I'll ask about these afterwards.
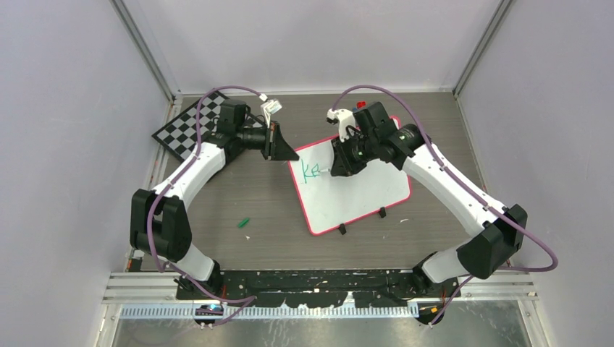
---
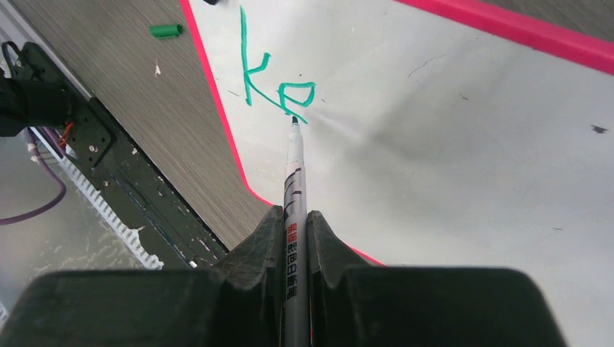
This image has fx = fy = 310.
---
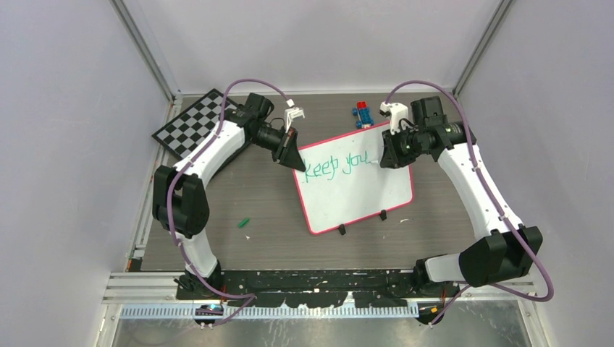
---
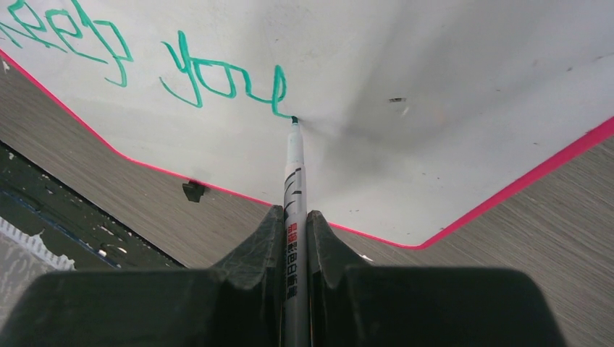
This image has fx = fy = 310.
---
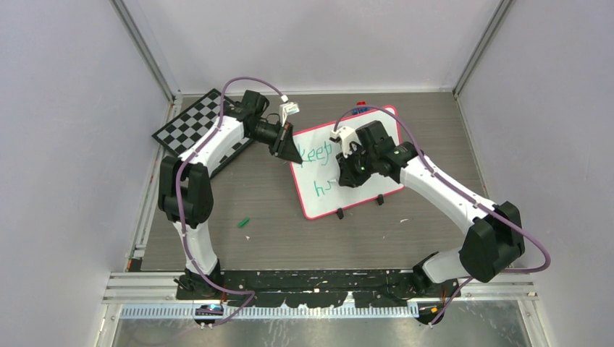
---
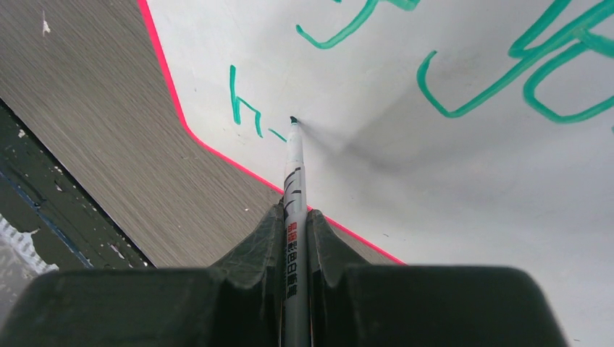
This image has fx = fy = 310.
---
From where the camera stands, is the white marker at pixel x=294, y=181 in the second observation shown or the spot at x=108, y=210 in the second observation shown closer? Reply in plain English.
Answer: The white marker at pixel x=294, y=181 in the second observation shown is closer to the camera.
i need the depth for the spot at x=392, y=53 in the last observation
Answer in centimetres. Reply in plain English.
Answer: 10.8 centimeters from the camera.
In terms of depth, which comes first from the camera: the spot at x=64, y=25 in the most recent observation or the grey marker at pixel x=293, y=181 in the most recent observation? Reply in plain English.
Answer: The grey marker at pixel x=293, y=181 in the most recent observation.
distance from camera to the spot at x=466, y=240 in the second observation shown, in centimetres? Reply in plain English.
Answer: About 20.9 centimeters from the camera.
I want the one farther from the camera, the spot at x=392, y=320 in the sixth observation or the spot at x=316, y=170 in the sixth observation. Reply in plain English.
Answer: The spot at x=316, y=170 in the sixth observation.
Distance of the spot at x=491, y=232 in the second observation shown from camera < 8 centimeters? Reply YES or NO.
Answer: NO
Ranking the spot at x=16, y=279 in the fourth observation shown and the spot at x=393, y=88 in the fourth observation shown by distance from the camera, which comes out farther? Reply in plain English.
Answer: The spot at x=16, y=279 in the fourth observation shown, it's more distant.
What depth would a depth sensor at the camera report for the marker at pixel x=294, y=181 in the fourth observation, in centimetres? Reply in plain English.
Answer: Somewhere near 14.3 centimeters.
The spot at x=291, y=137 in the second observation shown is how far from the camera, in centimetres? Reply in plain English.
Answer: Approximately 16.1 centimeters.
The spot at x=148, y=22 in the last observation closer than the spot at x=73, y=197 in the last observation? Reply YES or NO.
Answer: YES
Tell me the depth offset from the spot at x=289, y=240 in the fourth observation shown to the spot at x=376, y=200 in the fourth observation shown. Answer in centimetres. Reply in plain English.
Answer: It's 12.5 centimeters deeper.
